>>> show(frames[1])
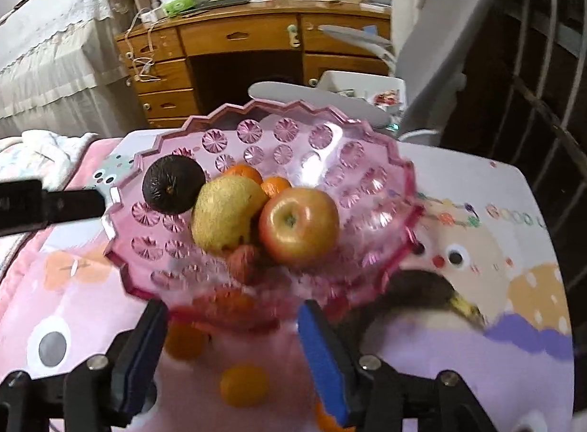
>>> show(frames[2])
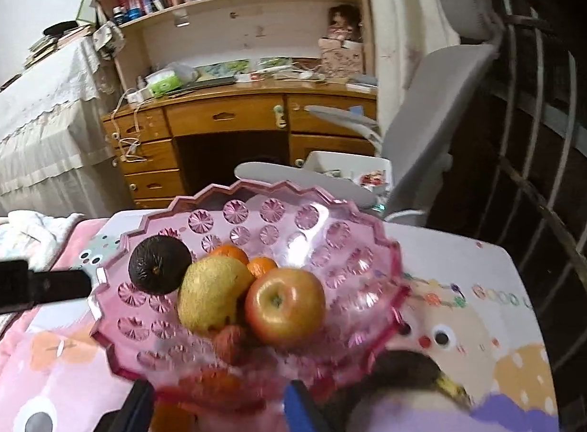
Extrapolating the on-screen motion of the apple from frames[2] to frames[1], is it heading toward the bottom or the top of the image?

the top

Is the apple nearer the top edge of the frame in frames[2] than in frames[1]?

no

